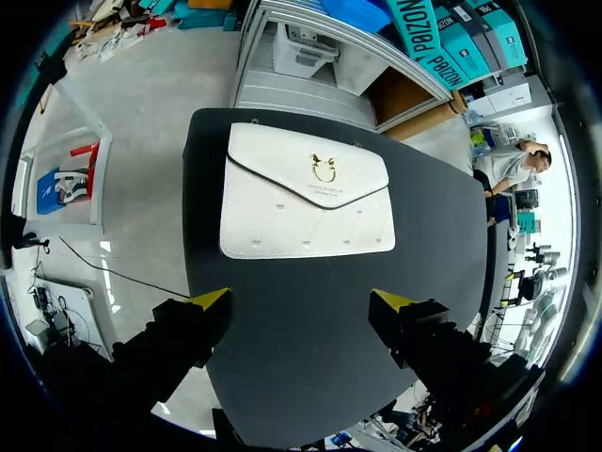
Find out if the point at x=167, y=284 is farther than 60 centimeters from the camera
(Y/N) Y
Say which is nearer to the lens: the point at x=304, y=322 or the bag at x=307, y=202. bag at x=307, y=202
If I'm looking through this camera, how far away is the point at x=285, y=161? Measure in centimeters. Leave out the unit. 17.9
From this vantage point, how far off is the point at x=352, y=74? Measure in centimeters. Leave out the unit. 97.5
